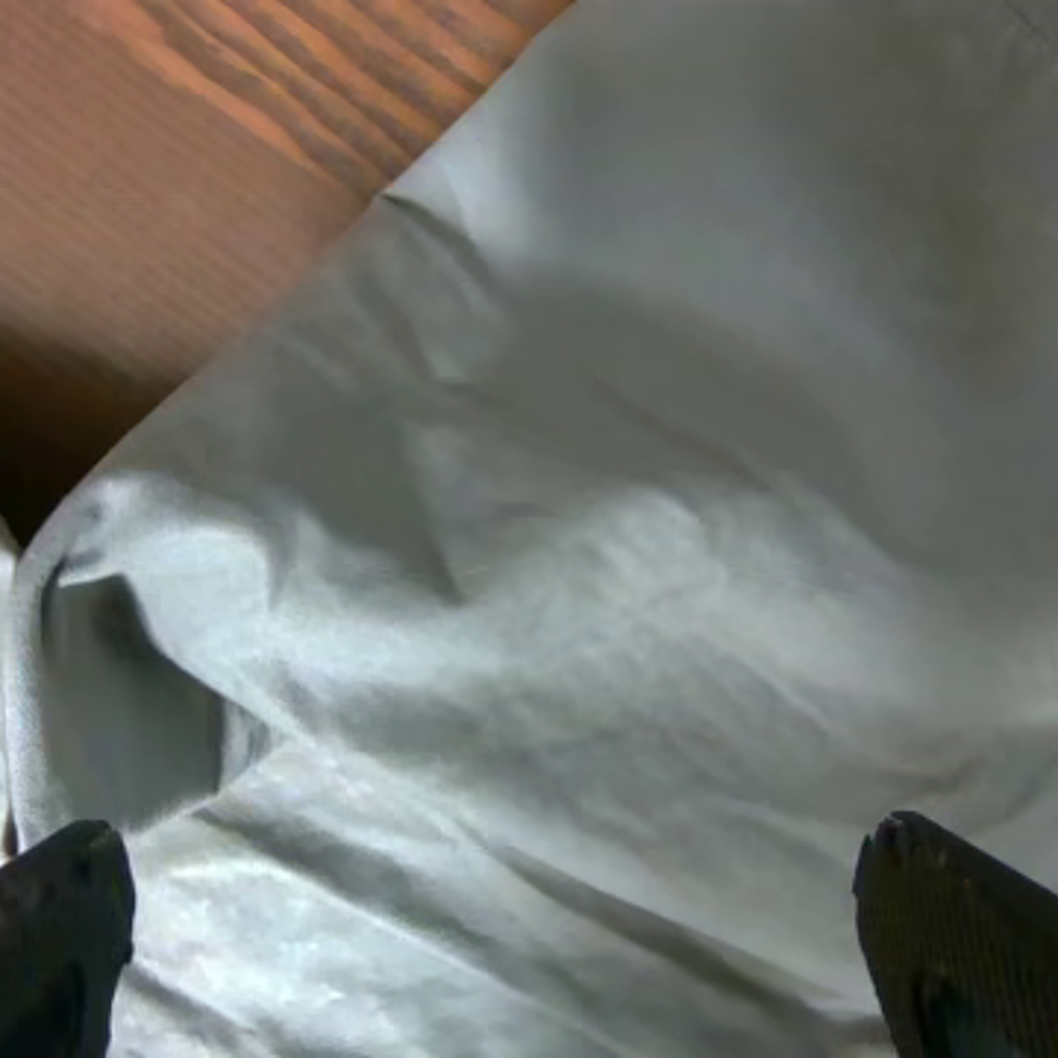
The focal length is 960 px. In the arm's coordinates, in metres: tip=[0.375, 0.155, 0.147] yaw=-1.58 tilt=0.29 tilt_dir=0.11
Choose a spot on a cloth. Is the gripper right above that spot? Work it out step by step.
Cloth: pixel (797, 480)
Spot straight below the gripper: (509, 564)
Offset right in the picture ≈ 0.073 m
Offset up in the picture ≈ 0.022 m
Picture right, in the arm's axes = (cos(yaw), sin(yaw)) = (cos(-1.58), sin(-1.58)) = (-0.009, -1.000)
Picture up, in the arm's axes = (-sin(yaw), cos(yaw)) = (1.000, -0.009)
Move = offset right · picture right + offset up · picture up = 0.073 · (-0.009, -1.000) + 0.022 · (1.000, -0.009) = (0.021, -0.073) m
New position = tip + move = (0.375, 0.155) + (0.021, -0.073) = (0.396, 0.082) m
Distance to move = √(0.021² + (-0.073)²) = 0.076 m
Lined up (within 0.02 m)? 0.076 ≥ 0.02, so no
